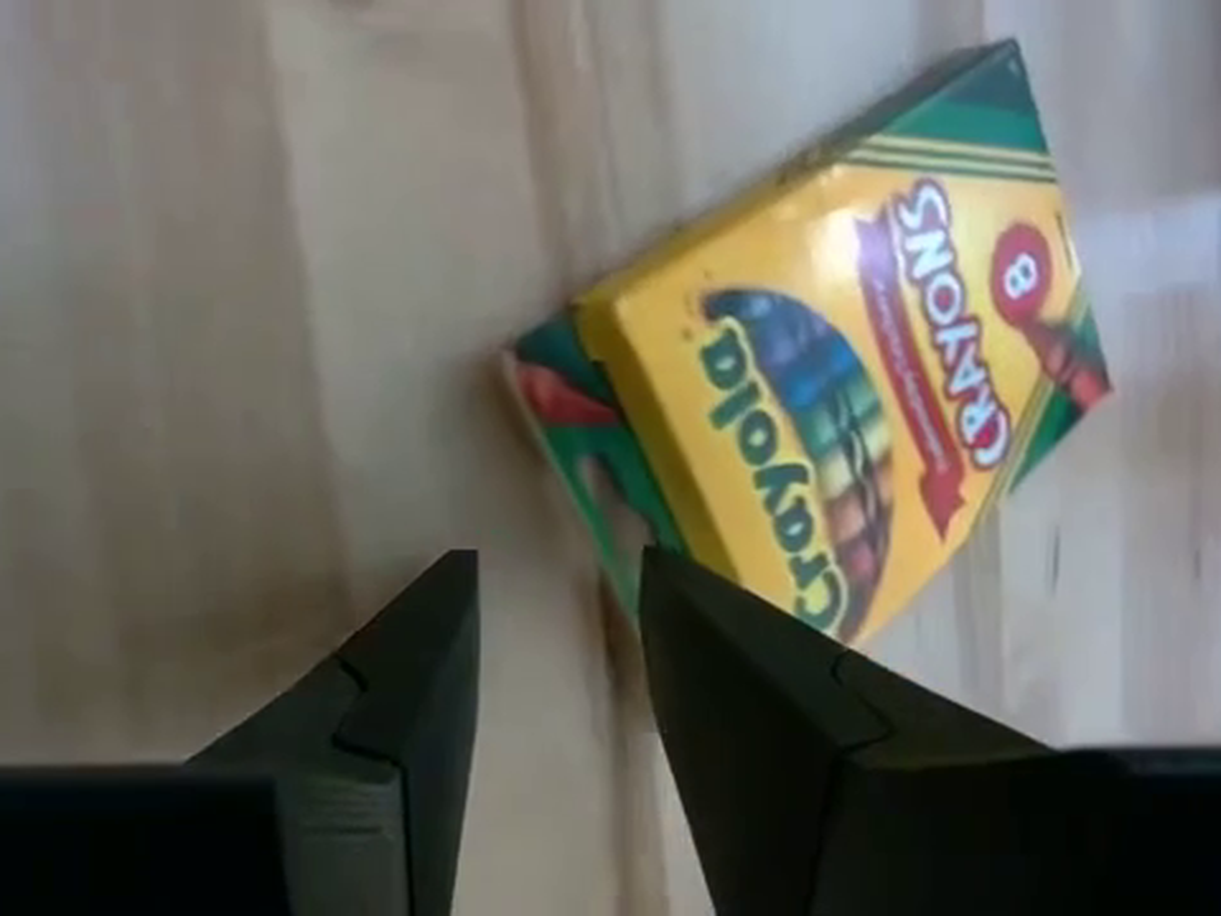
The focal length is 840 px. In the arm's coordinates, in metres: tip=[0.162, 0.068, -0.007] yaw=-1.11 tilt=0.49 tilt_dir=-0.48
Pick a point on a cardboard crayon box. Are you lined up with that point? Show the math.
Cardboard crayon box: pixel (797, 393)
Spot straight below the gripper: (544, 580)
Error right in the picture ≈ 0.036 m
Error up in the picture ≈ 0.027 m
Picture right, in the arm's axes = (cos(yaw), sin(yaw)) = (cos(-1.11), sin(-1.11)) = (0.445, -0.896)
Picture up, in the arm's axes = (-sin(yaw), cos(yaw)) = (0.896, 0.445)
Move = error right × picture right + error up × picture up = 0.036 × (0.445, -0.896) + 0.027 × (0.896, 0.445) = (0.040, -0.020) m
Target = tip + move = (0.162, 0.068) + (0.040, -0.020) = (0.202, 0.048) m
Distance to move = √(0.040² + (-0.020)²) = 0.045 m
Lined up (within 0.02 m)? 0.045 ≥ 0.02, so no
